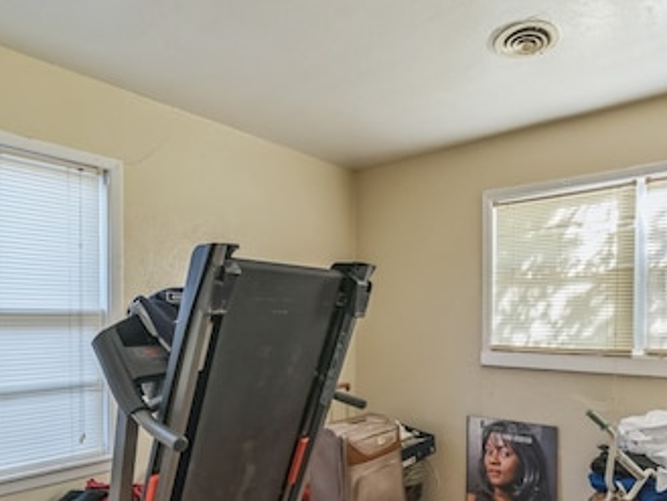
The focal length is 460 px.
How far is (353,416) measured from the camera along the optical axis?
10.7ft

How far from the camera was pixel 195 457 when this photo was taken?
150cm

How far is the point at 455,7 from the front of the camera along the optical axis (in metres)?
1.82

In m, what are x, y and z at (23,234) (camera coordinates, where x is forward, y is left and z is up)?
(2.39, 1.37, 0.04)

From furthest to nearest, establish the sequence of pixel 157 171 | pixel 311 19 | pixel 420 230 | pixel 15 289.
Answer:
pixel 420 230, pixel 157 171, pixel 15 289, pixel 311 19

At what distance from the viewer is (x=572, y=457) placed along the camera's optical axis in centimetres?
237

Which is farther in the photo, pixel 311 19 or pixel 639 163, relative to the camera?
pixel 639 163

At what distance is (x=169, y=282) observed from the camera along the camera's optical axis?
2781mm

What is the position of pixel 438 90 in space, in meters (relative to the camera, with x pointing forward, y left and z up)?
(2.45, -0.57, 0.80)

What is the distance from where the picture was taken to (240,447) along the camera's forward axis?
1617 millimetres

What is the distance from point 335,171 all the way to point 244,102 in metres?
1.13

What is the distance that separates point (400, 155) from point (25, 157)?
2158mm

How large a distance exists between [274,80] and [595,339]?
2.20m

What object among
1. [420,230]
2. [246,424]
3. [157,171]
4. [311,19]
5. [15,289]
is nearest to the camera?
[246,424]

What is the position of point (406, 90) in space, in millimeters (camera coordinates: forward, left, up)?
(2476, -410, 799)

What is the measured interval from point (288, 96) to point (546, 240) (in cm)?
168

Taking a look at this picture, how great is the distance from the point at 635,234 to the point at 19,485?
3253mm

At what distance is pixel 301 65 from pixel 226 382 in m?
1.51

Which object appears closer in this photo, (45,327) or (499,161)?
(45,327)

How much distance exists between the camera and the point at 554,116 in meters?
2.65

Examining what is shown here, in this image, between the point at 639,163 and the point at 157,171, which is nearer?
the point at 639,163

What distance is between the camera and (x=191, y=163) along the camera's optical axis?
2.94 metres

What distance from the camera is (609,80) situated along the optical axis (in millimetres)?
2212
